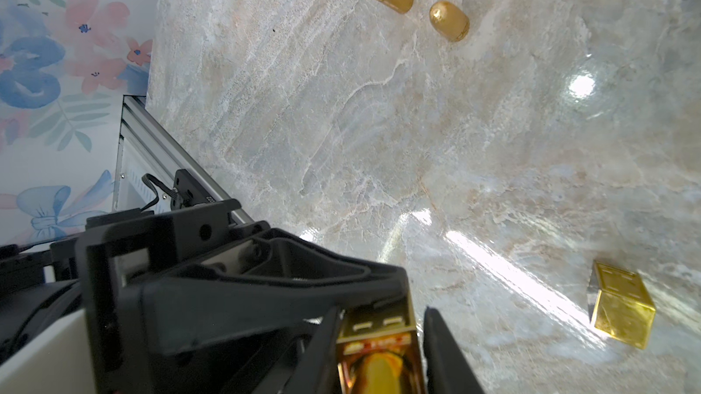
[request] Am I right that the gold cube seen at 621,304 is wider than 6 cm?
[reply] No
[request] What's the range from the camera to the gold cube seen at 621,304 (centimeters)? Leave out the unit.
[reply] 14.9
